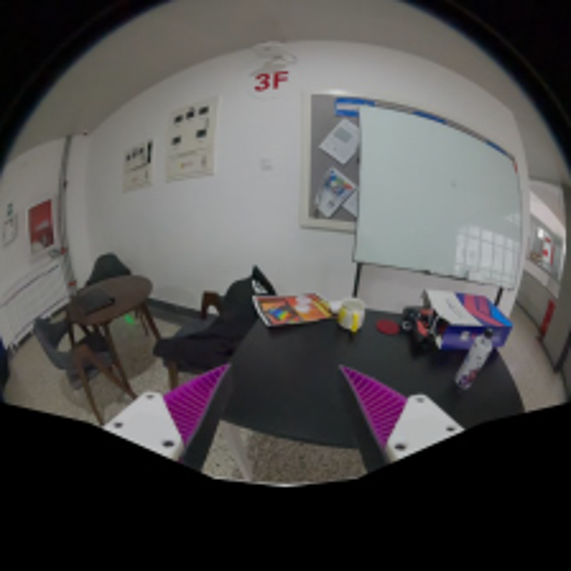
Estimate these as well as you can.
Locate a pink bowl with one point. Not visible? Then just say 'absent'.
absent

